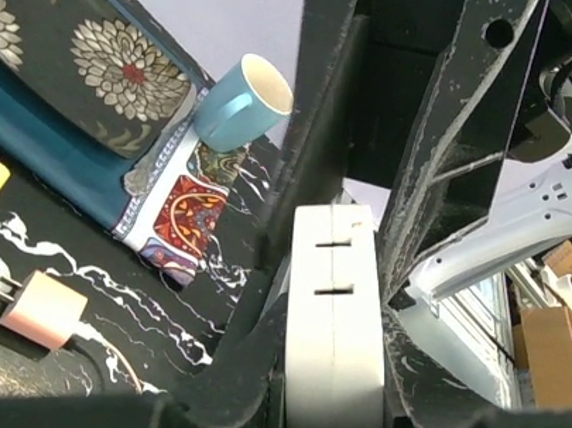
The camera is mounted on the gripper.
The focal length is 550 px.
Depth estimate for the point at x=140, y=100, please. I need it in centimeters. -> 61.6 cm from the camera.
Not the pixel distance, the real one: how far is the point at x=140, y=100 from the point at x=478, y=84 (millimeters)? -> ~522 mm
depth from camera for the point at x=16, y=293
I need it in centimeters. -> 41.6 cm, roughly.
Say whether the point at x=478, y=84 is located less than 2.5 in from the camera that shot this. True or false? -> False.
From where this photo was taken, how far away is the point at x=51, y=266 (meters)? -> Looks like 0.454 m.
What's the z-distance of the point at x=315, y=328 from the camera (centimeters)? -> Approximately 9.5 cm.
